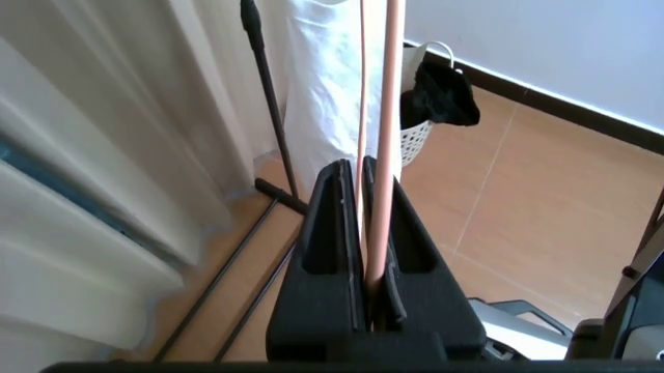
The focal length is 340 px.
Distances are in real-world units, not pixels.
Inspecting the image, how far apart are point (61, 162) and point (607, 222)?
5.319 feet

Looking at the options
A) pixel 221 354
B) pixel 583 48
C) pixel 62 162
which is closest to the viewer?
pixel 62 162

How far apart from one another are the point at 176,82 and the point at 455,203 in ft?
3.37

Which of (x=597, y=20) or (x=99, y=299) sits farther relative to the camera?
(x=597, y=20)

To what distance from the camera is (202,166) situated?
109.5 centimetres

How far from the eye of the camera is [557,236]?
120.8 cm

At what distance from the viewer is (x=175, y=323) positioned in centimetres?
109.8

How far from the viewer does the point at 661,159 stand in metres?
1.34

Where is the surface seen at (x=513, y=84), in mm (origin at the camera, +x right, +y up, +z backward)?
(809, 440, -1484)

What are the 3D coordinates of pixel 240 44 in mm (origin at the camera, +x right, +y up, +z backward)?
(-244, 388, -936)

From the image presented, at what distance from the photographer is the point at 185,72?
79.7 centimetres

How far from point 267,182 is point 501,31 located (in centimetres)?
111.6

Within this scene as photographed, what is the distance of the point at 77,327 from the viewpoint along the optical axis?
79.9 centimetres

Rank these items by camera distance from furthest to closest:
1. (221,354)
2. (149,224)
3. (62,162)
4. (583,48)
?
(583,48) → (221,354) → (149,224) → (62,162)

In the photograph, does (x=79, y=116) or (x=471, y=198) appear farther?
(x=471, y=198)

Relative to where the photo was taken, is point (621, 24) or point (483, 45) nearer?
point (621, 24)

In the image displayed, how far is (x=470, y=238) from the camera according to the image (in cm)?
121.9

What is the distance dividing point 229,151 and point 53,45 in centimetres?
58.8

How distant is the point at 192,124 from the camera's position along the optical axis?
94.4 centimetres

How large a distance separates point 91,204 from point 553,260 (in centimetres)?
137.8

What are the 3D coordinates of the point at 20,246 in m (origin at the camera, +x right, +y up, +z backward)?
(-0.607, -0.123, -0.662)

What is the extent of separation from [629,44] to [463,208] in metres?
0.79

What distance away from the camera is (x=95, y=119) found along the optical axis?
2.248ft
